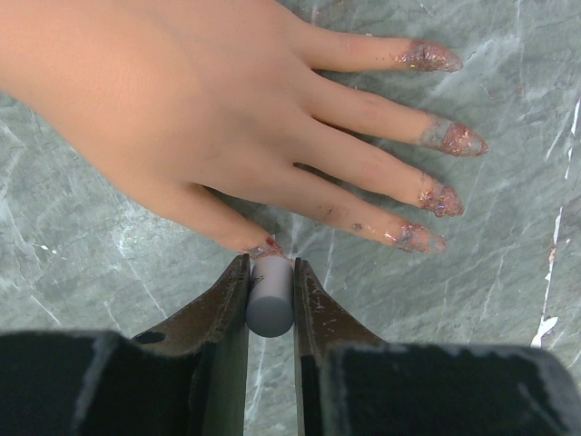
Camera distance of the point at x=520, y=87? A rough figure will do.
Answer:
Around 18 centimetres.
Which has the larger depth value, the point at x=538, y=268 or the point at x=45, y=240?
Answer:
The point at x=538, y=268.
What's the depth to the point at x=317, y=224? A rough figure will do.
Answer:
Around 19 centimetres.
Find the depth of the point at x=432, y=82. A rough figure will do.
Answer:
Around 17 centimetres.
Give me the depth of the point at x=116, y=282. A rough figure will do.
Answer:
Around 19 centimetres.
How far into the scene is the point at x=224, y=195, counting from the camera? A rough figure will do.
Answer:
Around 17 centimetres.
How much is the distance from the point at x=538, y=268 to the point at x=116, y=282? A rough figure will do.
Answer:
Around 23 centimetres.
